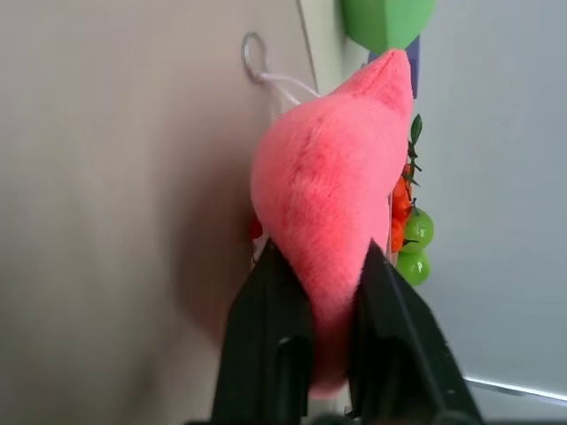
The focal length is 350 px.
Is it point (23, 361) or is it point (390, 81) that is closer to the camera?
point (23, 361)

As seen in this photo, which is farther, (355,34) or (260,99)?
(355,34)

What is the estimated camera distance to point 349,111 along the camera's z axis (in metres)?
0.072

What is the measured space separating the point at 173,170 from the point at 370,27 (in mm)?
182

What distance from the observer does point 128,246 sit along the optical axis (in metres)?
0.076

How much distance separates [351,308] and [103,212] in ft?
0.175

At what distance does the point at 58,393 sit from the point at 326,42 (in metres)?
0.204

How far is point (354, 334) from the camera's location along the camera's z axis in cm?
6.5

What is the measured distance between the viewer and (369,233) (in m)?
0.068

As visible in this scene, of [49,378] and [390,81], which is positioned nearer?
[49,378]

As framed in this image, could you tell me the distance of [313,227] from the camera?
0.062m

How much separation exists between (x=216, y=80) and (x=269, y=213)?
0.190ft

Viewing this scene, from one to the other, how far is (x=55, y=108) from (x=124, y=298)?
4.1cm

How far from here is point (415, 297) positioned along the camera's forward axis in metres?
0.065

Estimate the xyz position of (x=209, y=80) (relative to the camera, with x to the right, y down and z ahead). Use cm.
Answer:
(-2.2, -3.9, 10.2)

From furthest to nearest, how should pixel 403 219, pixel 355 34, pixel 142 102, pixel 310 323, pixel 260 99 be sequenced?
pixel 403 219
pixel 355 34
pixel 260 99
pixel 142 102
pixel 310 323

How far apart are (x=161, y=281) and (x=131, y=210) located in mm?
19

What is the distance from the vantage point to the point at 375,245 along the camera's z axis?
0.242ft

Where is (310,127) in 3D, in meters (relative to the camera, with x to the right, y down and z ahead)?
(0.005, -0.017, 0.067)

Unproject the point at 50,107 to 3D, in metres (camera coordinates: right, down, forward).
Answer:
(-0.043, -0.020, 0.064)

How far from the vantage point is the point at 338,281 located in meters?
0.062

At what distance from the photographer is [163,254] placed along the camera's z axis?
84 mm

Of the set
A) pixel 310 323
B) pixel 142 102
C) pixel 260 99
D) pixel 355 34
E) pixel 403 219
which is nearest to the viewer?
pixel 310 323
